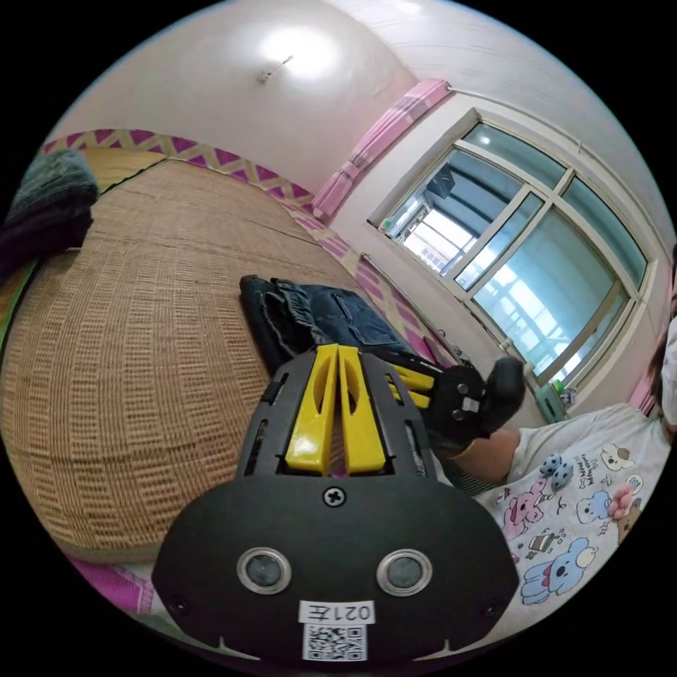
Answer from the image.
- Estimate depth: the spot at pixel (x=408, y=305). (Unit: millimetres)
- 1554 mm.
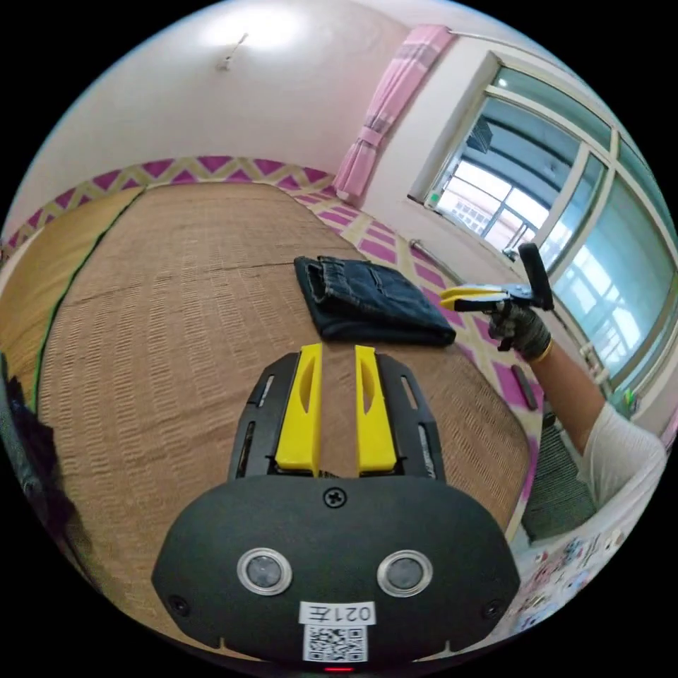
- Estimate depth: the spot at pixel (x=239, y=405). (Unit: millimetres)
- 300 mm.
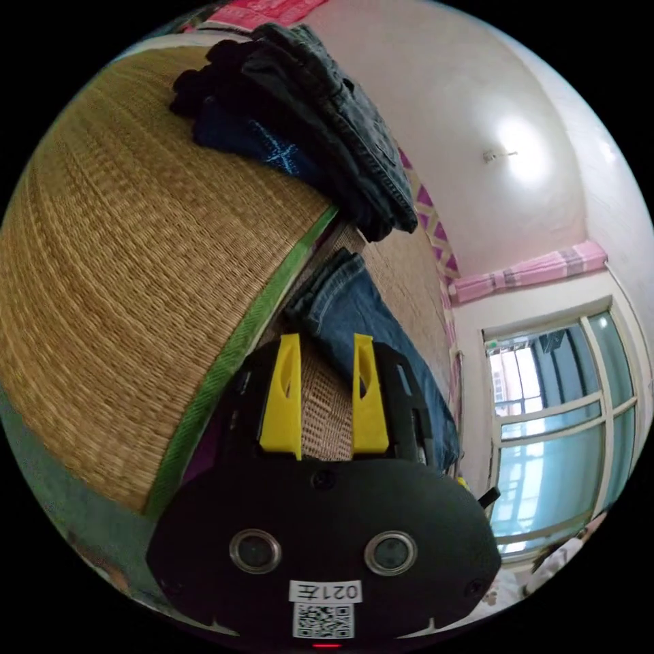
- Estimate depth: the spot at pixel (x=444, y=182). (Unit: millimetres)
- 1489 mm.
